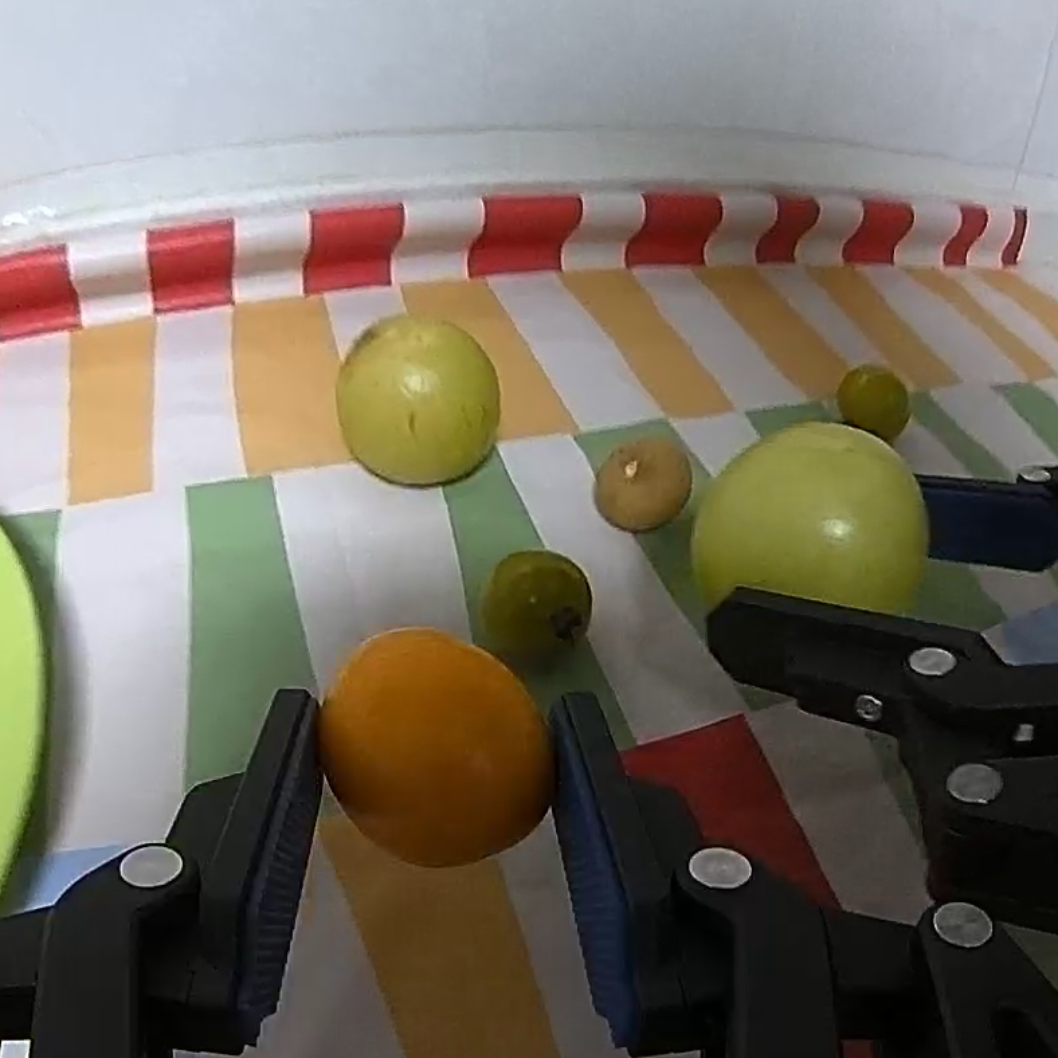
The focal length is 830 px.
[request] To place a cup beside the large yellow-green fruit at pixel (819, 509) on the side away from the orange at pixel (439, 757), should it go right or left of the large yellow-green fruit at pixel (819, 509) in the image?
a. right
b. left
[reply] a
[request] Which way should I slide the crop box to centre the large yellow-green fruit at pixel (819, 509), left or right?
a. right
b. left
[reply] a
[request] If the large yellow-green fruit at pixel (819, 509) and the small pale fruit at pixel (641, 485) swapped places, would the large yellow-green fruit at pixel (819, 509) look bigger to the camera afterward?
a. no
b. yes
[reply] a
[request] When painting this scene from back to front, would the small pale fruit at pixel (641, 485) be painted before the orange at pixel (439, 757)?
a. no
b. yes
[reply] b
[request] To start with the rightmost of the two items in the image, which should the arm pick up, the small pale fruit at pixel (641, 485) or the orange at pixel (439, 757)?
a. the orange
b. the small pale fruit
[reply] b
